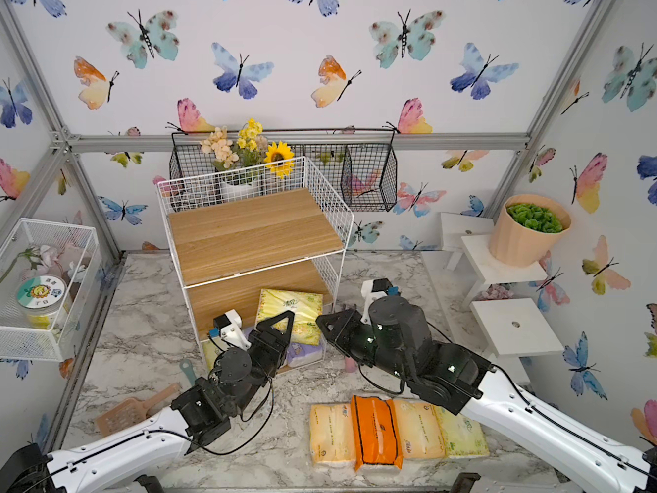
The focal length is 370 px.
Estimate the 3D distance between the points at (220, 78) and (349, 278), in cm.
65.3
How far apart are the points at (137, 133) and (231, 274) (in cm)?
56.2
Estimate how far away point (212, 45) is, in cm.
80.9
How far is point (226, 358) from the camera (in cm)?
55.8
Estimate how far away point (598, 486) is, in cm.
41.3
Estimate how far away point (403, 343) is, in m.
0.511
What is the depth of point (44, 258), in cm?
76.3
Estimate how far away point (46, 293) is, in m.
0.664
